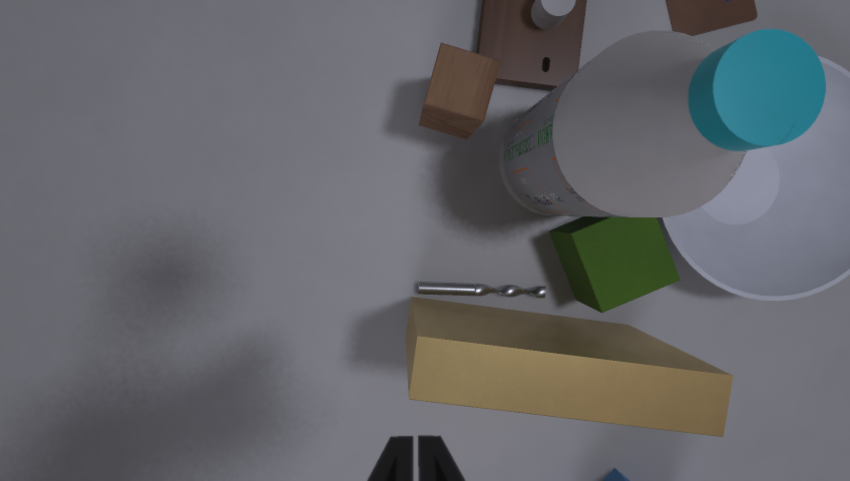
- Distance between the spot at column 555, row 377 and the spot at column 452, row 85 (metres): 0.144 m
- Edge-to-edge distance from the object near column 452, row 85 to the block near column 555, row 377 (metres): 0.100 m
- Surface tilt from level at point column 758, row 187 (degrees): 0 degrees
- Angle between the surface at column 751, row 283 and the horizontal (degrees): 52 degrees
